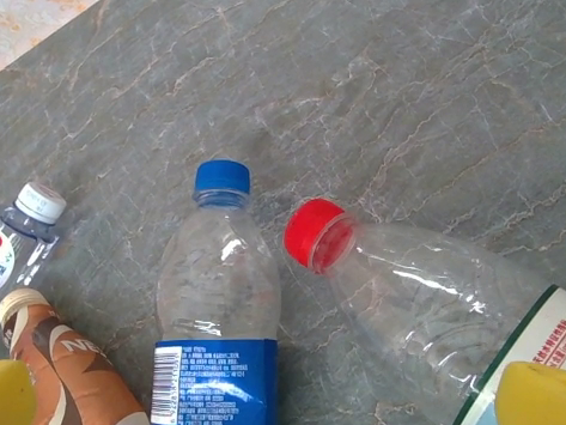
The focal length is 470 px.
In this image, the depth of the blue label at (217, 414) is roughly 20 centimeters.
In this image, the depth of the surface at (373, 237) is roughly 20 centimeters.
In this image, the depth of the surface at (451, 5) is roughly 26 centimeters.
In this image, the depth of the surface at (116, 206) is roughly 34 centimeters.
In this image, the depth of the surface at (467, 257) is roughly 17 centimeters.
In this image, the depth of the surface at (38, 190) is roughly 33 centimeters.
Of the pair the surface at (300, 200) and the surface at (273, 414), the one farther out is the surface at (300, 200).
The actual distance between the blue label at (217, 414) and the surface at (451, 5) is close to 24 centimeters.
